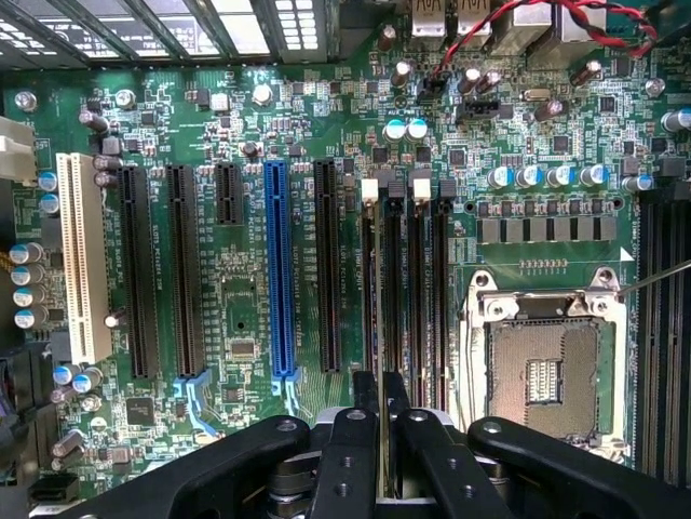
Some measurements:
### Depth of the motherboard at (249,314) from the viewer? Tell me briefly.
From the viewpoint of this photo, the motherboard at (249,314) is 189 millimeters away.

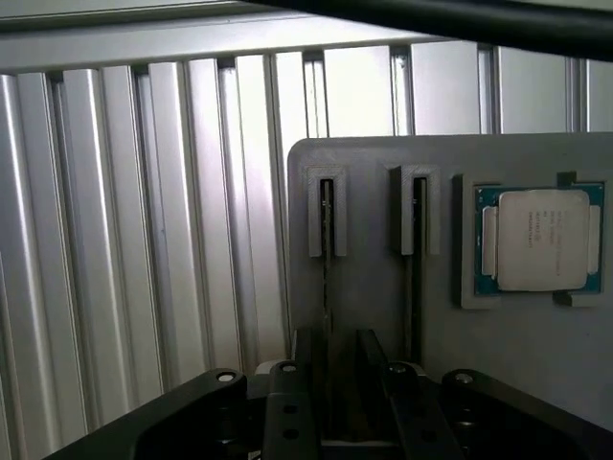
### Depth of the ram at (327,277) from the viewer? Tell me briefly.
From the viewpoint of this photo, the ram at (327,277) is 163 millimeters away.

